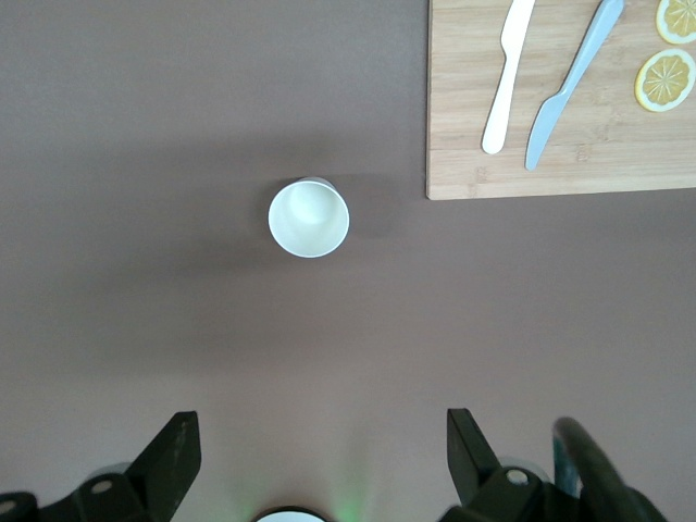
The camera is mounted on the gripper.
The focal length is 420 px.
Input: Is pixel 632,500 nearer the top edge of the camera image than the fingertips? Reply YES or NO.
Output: NO
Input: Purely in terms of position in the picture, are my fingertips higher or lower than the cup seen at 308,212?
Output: lower
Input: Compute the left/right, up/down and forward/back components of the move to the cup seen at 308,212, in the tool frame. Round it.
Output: left 0.03 meters, up 0.08 meters, forward 0.33 meters
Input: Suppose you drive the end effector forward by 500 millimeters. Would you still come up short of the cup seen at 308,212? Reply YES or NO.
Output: NO
